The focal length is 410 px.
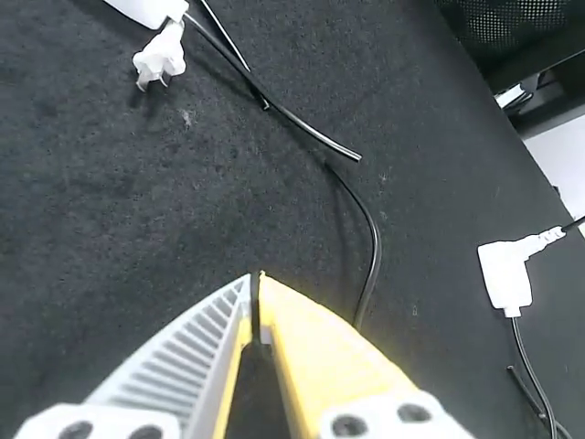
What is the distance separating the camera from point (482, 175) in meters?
0.36

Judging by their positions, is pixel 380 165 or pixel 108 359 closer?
pixel 108 359

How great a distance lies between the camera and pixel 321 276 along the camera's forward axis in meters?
0.24

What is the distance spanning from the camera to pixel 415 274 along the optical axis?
28.2 centimetres

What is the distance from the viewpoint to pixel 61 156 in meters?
0.18

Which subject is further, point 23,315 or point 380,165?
point 380,165

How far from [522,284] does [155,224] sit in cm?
27.3

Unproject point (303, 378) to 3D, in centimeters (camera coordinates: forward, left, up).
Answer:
(8.9, -0.4, -3.5)

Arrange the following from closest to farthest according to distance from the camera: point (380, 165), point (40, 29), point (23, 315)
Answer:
point (23, 315)
point (40, 29)
point (380, 165)

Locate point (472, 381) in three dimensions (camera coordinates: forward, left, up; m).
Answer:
(0.282, -0.128, -0.113)

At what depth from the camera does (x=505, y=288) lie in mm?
314

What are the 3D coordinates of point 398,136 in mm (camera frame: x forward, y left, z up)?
(315, -88, 59)

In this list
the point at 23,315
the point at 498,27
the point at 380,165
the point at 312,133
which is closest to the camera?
the point at 23,315

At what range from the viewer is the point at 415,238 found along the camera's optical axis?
293 millimetres

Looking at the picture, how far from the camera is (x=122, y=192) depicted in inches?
7.57

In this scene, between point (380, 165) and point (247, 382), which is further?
point (380, 165)

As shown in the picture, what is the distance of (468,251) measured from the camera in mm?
321

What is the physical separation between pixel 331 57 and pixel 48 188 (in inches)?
8.24

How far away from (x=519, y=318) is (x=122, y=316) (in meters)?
0.30

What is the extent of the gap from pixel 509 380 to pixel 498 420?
0.108ft

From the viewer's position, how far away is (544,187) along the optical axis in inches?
16.37

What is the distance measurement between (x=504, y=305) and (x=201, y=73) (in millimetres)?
270
